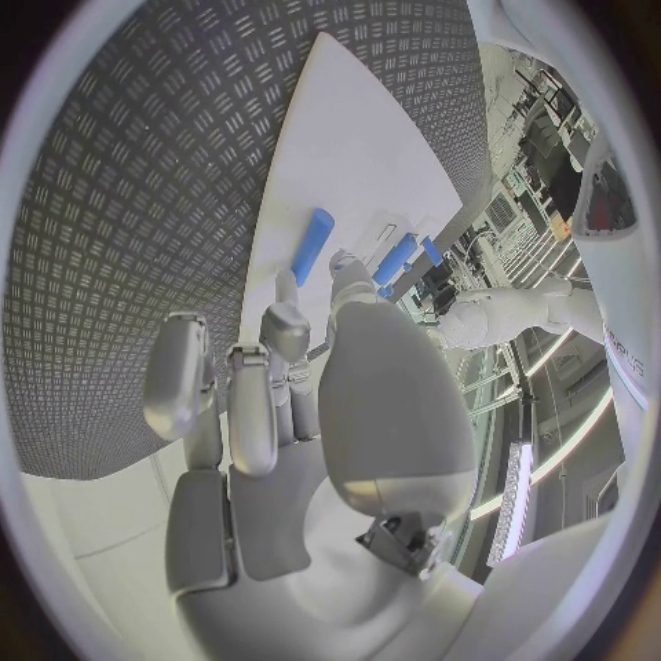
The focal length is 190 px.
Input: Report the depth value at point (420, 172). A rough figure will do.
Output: approximately 14 cm
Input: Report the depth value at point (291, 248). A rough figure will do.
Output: approximately 13 cm
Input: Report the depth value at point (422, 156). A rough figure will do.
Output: approximately 12 cm
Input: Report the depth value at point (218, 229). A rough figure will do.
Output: approximately 9 cm
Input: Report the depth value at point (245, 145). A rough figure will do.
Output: approximately 6 cm
